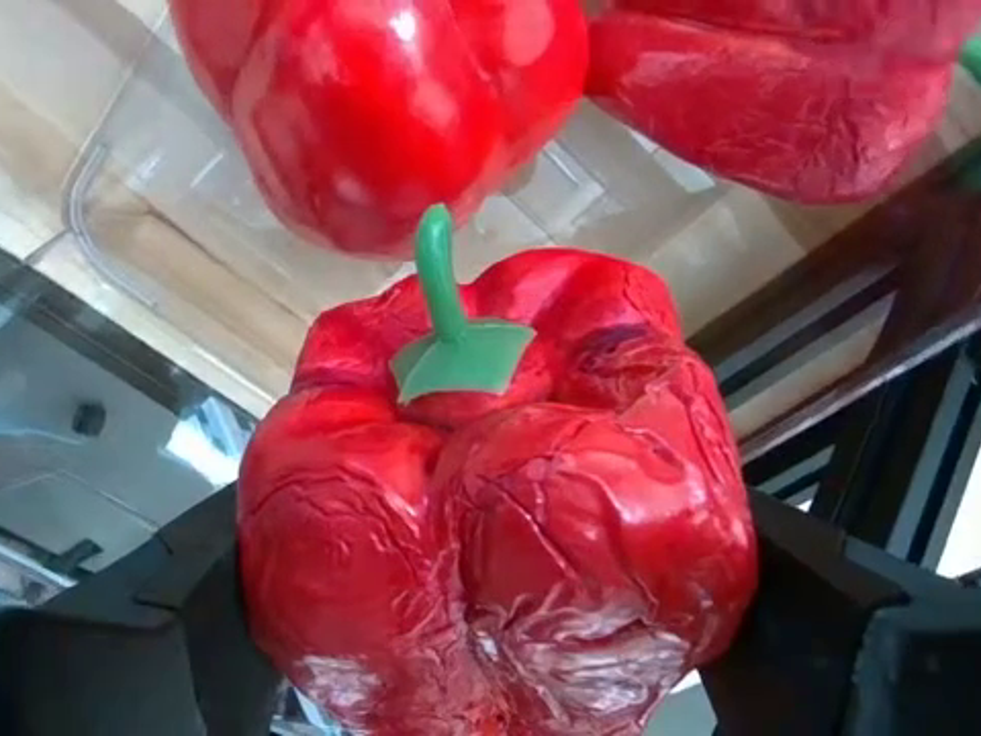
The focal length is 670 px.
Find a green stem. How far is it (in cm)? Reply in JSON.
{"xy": [434, 264], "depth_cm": 9.1}
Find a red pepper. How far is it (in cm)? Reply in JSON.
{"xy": [789, 90], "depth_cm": 12.7}
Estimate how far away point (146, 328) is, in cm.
23.8
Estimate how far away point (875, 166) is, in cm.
13.4
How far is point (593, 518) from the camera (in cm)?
6.8
